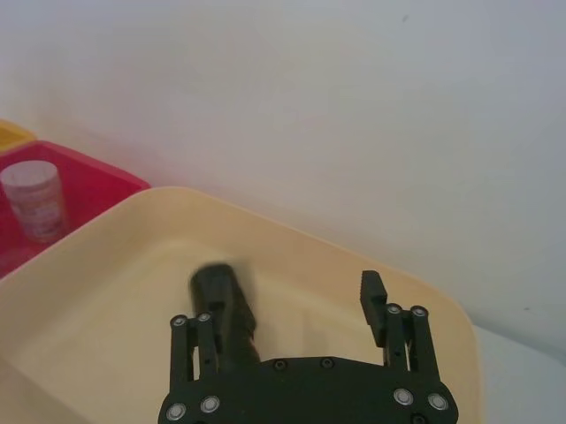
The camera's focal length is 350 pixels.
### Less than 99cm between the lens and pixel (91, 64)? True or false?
True

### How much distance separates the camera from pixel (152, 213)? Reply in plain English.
I'd say 39cm.

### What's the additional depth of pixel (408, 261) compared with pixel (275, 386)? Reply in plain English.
29cm more distance.

